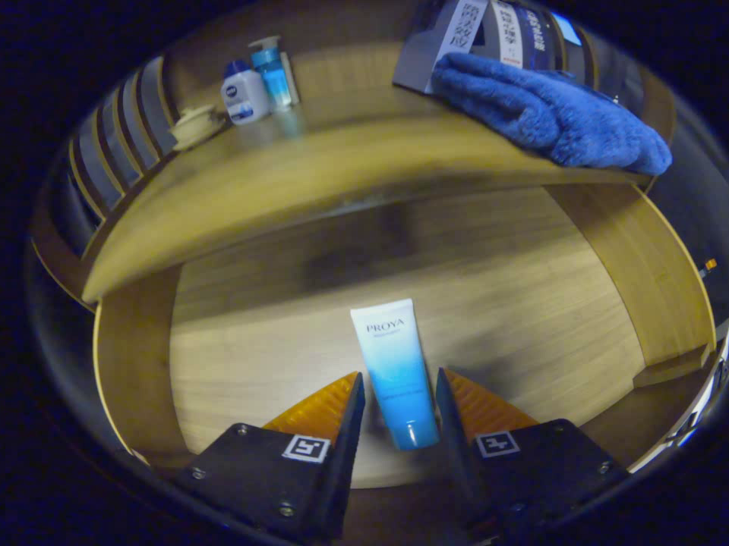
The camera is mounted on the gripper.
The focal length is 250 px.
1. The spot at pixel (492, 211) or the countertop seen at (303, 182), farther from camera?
the spot at pixel (492, 211)
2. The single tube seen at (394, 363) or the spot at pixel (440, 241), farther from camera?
the spot at pixel (440, 241)
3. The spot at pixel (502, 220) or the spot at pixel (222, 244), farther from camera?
the spot at pixel (502, 220)
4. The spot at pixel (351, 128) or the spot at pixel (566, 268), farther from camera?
the spot at pixel (566, 268)
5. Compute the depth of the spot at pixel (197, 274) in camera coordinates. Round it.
26 centimetres
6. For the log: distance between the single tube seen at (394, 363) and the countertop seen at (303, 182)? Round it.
14 centimetres
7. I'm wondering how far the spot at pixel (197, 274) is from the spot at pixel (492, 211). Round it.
35 centimetres
